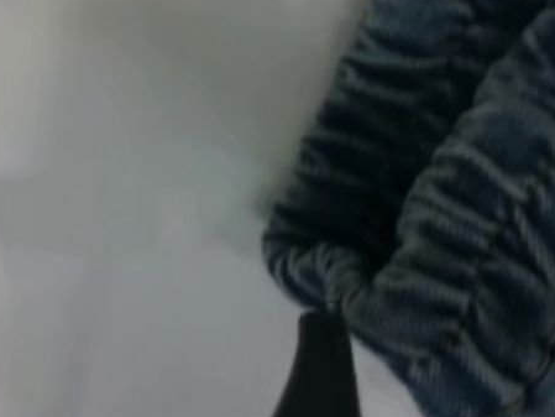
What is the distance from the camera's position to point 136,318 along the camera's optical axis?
0.156 meters

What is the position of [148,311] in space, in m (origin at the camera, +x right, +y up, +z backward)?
(-0.027, -0.021, -0.156)

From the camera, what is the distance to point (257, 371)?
16.3cm

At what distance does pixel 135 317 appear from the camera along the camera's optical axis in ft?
0.511

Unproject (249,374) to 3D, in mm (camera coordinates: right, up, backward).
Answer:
(-6, -36, -163)

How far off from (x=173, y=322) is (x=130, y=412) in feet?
0.074

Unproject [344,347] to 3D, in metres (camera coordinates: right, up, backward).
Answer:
(0.010, -0.020, -0.110)

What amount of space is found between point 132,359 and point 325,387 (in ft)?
0.226

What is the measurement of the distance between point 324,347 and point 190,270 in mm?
50

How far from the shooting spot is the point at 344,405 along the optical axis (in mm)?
97

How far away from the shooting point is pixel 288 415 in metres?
0.094

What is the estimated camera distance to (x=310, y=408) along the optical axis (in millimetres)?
95

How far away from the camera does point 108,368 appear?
0.519ft

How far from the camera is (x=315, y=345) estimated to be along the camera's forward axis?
112 millimetres

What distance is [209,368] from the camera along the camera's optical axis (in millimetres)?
161
